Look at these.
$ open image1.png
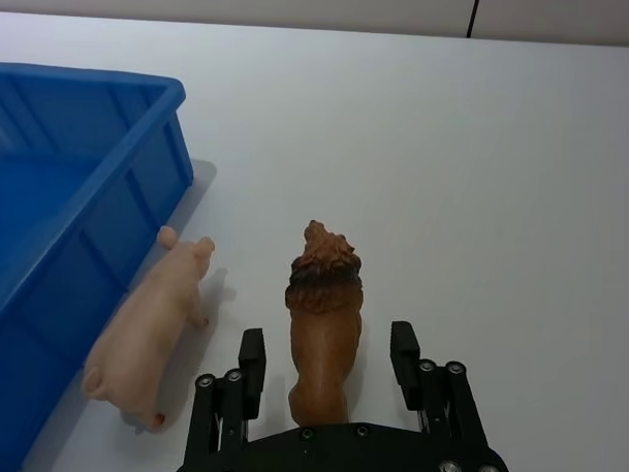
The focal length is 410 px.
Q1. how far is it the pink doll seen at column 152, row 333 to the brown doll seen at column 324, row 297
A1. About 7.5 cm.

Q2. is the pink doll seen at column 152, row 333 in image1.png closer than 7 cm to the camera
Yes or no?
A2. No.

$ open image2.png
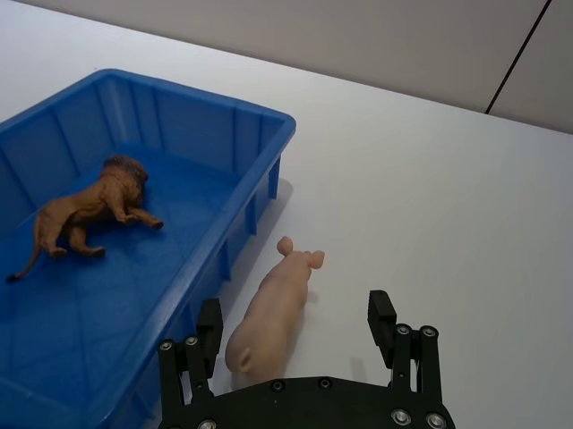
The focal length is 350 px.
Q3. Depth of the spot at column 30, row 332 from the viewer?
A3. About 21.2 cm.

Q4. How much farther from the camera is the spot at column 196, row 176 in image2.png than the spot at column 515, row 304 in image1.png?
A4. 9.4 cm.

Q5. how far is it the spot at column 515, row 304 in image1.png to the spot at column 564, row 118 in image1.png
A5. About 21.0 cm.

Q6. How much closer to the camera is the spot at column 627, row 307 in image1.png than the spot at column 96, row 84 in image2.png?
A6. 6.6 cm.

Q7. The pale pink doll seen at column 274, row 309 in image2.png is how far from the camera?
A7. About 18.5 cm.

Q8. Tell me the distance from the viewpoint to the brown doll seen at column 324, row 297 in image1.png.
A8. About 16.2 cm.

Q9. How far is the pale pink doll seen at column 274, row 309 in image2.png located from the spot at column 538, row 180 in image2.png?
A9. About 35.6 cm.

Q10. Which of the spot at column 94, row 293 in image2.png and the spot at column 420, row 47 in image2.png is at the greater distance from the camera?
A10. The spot at column 420, row 47 in image2.png.

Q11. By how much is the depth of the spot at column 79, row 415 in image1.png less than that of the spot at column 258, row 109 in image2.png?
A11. 8.8 cm.

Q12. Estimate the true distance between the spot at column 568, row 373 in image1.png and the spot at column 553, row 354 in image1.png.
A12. About 1.1 cm.

